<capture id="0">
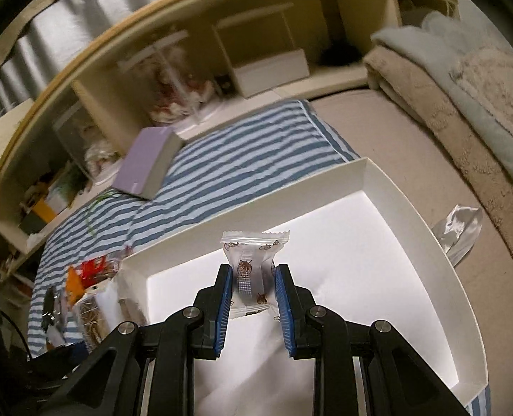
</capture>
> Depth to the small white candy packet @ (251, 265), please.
The small white candy packet @ (251, 265) sits about 4.6 in away.
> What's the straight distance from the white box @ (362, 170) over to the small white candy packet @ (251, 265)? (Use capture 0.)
Around 6.6 in.
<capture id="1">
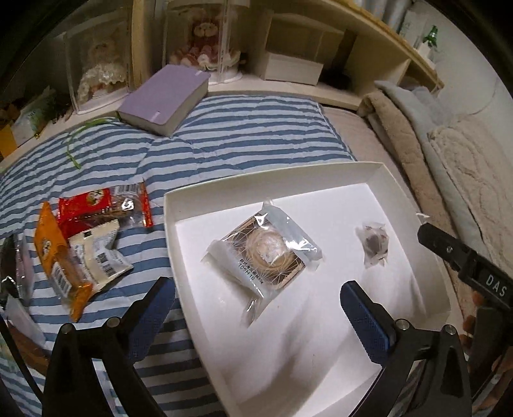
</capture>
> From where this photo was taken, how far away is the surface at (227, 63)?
About 11.4 in from the camera.
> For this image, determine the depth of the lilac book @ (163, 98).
The depth is 7.4 in.
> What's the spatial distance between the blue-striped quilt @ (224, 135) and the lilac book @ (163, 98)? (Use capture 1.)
3.6 in or so.
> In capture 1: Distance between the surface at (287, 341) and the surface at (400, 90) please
Looks like 23.0 in.
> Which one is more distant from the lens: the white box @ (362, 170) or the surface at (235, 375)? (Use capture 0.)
The white box @ (362, 170) is the more distant one.
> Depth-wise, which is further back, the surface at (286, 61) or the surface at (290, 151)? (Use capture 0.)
The surface at (286, 61) is the farther one.
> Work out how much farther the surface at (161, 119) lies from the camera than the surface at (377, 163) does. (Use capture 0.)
By about 6.4 in.
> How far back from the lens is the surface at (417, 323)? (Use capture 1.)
The camera is 6.7 in from the surface at (417, 323).
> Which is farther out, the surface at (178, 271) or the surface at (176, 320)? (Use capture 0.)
The farther one is the surface at (178, 271).
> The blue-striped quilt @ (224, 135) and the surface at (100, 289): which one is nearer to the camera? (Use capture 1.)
The surface at (100, 289), it seems.
